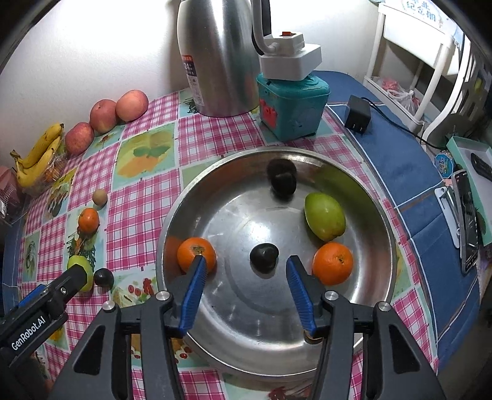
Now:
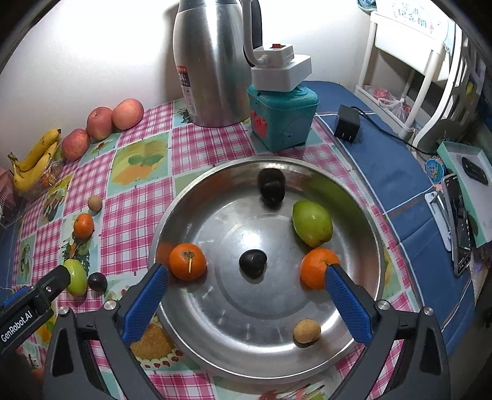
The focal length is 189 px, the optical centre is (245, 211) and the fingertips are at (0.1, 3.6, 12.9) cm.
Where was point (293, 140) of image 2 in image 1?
[303, 130]
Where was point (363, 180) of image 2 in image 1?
[374, 173]
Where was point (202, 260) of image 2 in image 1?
[212, 254]
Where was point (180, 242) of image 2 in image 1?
[189, 236]
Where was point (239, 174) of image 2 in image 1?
[248, 165]
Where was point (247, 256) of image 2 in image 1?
[258, 250]
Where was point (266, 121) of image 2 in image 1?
[276, 110]
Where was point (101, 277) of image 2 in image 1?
[107, 273]
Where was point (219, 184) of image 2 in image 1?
[228, 175]
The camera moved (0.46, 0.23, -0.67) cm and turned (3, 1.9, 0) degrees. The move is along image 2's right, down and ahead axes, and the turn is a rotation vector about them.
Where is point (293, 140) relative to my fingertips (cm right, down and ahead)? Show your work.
Same point in image 1: (303, 130)
Lens distortion: too large to triangulate
Estimated depth: about 25.1 cm
Right of the camera: about 6.9 cm
Down from the camera: about -10.3 cm
From the fingertips = (right, down, depth) - fingertips = (6.9, -10.3, 25.1) - (0.1, 3.6, 12.9) = (6.8, -13.9, 12.2) cm
Is that point where the fingertips would close? no
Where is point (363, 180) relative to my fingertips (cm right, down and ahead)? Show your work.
Same point in image 1: (374, 173)
Lens distortion: too large to triangulate
Estimated depth: about 23.5 cm
Right of the camera: about 17.3 cm
Down from the camera: about -4.5 cm
From the fingertips = (right, down, depth) - fingertips = (17.3, -4.5, 23.5) - (0.1, 3.6, 12.9) = (17.2, -8.1, 10.6) cm
Is that point where the fingertips would close? no
